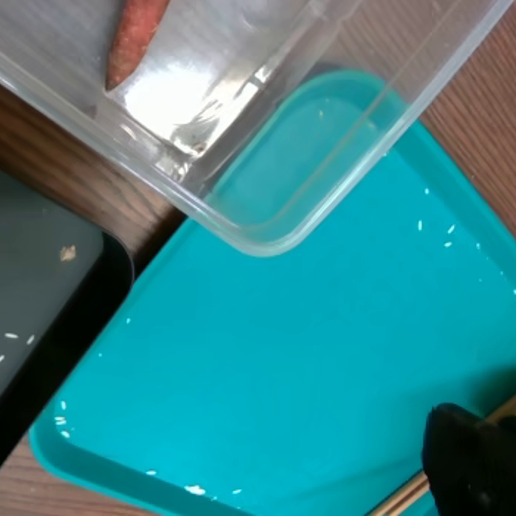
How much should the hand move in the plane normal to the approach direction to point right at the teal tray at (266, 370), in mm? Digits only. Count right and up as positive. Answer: 47, -146
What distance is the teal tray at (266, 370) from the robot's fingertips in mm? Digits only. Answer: 245
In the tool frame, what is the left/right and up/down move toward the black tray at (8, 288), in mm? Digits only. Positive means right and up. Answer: -101, -57
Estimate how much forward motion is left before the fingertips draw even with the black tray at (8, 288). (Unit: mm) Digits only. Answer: 149
